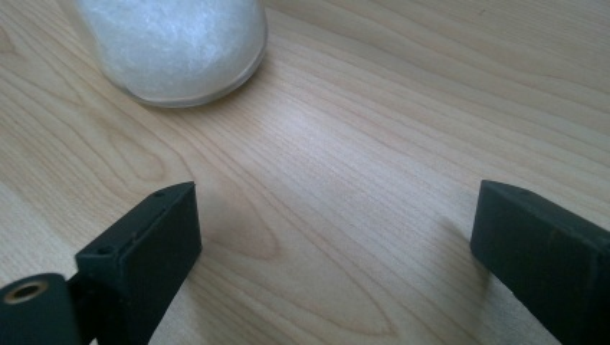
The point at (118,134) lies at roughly 14.4 cm from the camera.
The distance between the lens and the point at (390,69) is 16.9 cm.
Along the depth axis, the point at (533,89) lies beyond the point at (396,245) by 4.3 cm.
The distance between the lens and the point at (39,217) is 12.3 cm.
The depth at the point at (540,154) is 14.3 cm.
